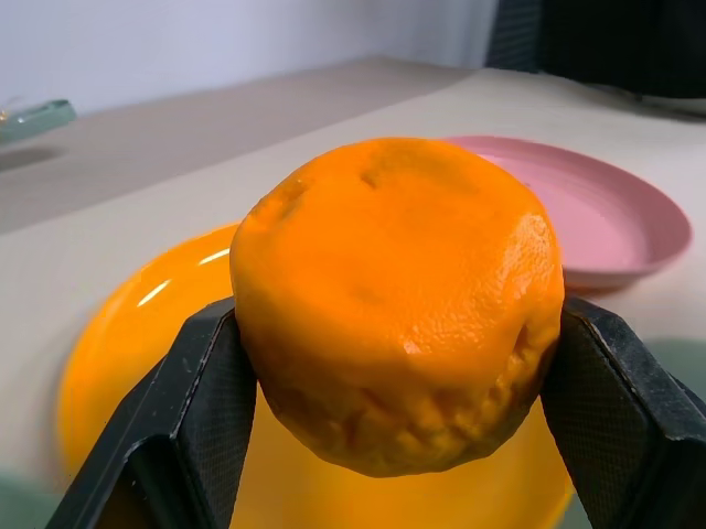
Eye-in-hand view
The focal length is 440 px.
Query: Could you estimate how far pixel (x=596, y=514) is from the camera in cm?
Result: approximately 6.9 cm
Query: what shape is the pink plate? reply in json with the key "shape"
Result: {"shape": "round"}
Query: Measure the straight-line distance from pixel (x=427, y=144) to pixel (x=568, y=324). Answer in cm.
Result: approximately 4.5 cm
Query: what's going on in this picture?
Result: a black gripper is holding a round orange object that looks like a fruit above a shiny plate, with another plate behind it on a pale table.
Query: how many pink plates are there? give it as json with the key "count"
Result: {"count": 1}
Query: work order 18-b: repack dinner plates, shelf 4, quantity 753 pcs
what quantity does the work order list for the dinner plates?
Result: the work order lists 753 pcs.
